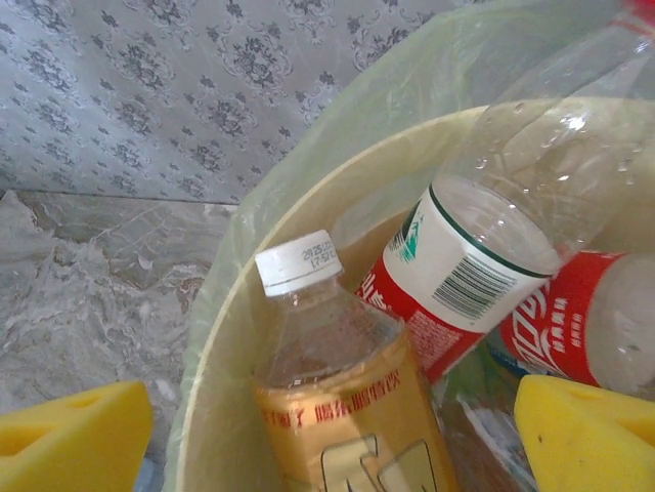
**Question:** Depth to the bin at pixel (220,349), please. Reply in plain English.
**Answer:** Looks like 148 mm.

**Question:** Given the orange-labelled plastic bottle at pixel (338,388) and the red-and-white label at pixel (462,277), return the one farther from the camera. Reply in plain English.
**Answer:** The red-and-white label is farther.

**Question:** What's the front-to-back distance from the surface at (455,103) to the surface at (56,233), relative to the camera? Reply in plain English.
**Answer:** Around 437 mm deeper.

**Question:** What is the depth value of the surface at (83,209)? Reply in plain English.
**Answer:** Its depth is about 619 mm.

